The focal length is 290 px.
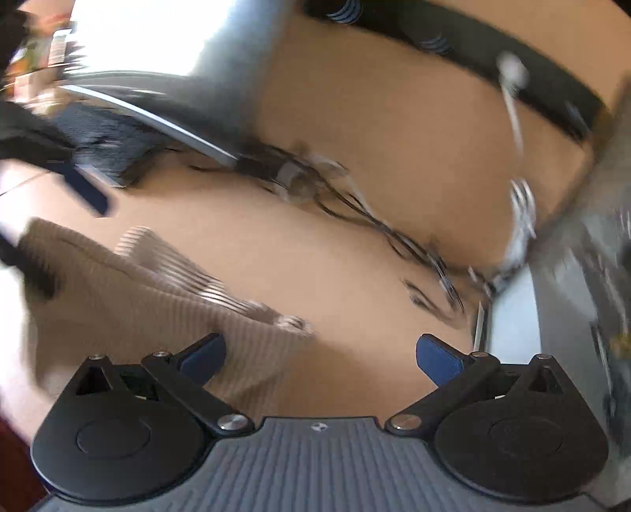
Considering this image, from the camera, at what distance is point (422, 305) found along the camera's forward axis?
38.3 centimetres

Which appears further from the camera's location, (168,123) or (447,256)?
(447,256)

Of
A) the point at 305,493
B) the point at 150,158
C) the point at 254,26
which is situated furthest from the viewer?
the point at 150,158

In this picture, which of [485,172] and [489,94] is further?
[485,172]

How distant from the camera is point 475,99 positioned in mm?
318

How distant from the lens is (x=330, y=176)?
1.463 ft

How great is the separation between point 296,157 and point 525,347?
0.453 meters

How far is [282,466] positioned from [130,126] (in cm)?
59.4

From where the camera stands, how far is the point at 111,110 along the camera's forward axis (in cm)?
42.6

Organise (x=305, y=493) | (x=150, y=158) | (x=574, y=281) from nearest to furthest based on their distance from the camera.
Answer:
(x=305, y=493) < (x=574, y=281) < (x=150, y=158)

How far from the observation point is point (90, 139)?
383 mm

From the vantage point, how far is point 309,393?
0.834 feet

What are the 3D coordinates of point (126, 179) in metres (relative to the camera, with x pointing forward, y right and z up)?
(0.364, -0.304, 0.141)

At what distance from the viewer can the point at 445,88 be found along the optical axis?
1.091 feet

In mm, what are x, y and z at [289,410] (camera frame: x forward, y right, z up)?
(237, -30, -124)

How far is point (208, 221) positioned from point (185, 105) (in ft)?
0.570

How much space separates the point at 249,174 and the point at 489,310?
44.6 centimetres

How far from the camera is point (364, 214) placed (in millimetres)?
468

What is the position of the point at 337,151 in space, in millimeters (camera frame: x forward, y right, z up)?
(462, 24, 198)

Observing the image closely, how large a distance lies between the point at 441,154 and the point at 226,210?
1.082ft

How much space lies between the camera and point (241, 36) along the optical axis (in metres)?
0.252

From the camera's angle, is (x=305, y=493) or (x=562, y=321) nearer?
(x=305, y=493)

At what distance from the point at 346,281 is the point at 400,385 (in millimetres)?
150
